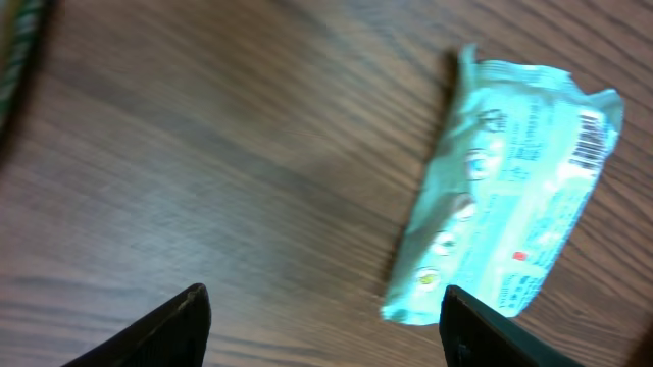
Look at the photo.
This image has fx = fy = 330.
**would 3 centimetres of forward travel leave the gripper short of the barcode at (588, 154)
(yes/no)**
Yes

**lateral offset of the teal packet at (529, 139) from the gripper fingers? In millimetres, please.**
82 millimetres right

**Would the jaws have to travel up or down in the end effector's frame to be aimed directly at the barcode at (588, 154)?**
Up

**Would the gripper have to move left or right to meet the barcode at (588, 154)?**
Right

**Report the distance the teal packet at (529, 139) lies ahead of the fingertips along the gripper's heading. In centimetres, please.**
5.6 centimetres

